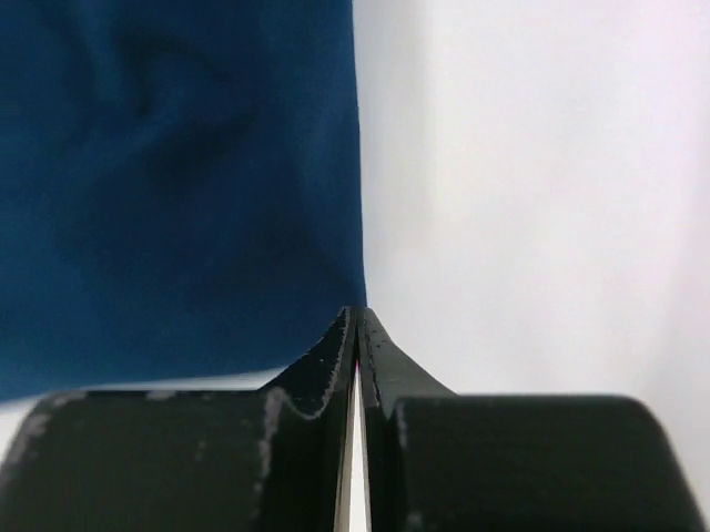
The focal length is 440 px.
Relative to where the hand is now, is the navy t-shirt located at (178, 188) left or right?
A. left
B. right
A
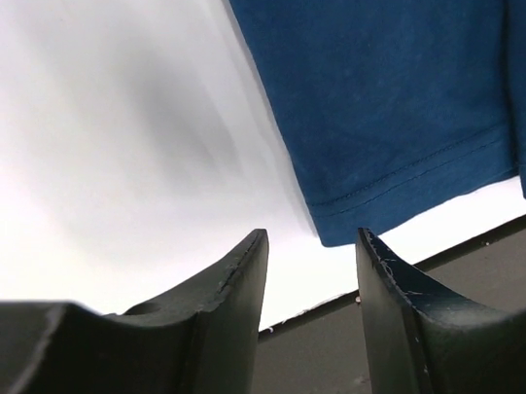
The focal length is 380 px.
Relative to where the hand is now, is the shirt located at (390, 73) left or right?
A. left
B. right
B
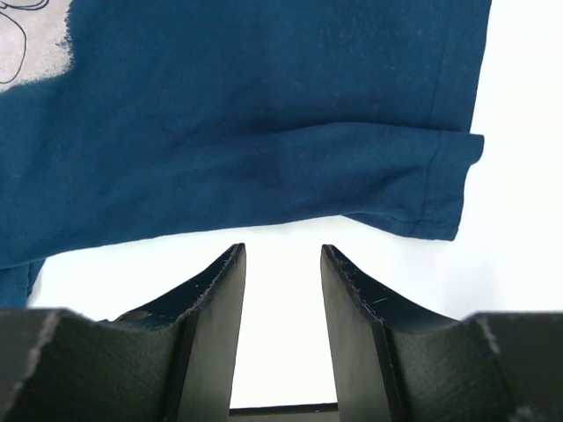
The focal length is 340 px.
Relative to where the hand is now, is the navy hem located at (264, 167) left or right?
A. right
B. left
B
